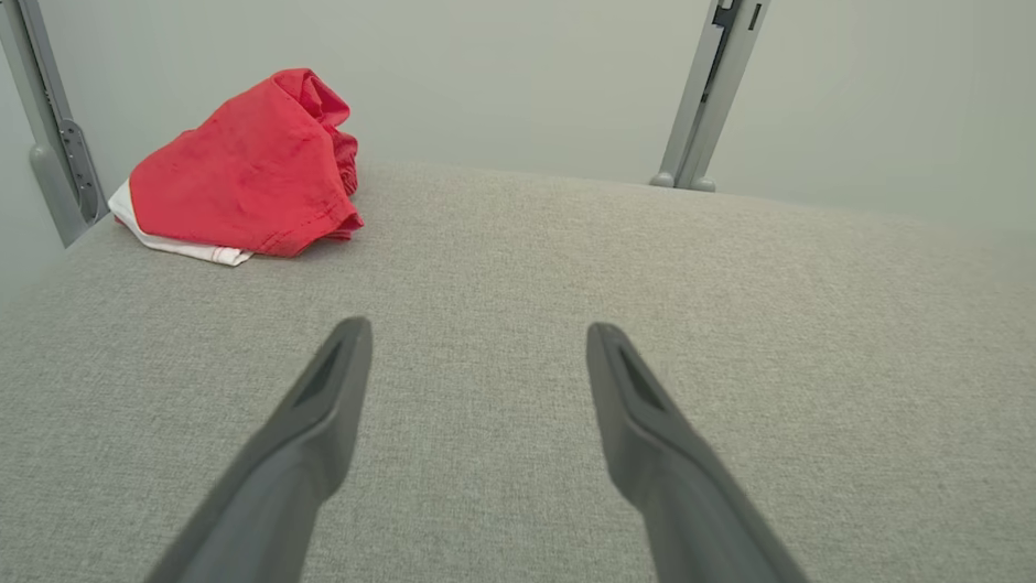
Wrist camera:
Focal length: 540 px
> Teleop here, how wide is the red cloth at (245, 186) so I can set the jaws? Round it. Answer in a sentence.
In reality, the red cloth at (245, 186) is 0.17 m wide.
> Find the distance between the red cloth at (245, 186) and the camera. Round it. Answer in a sentence.
The depth of the red cloth at (245, 186) is 0.37 m.
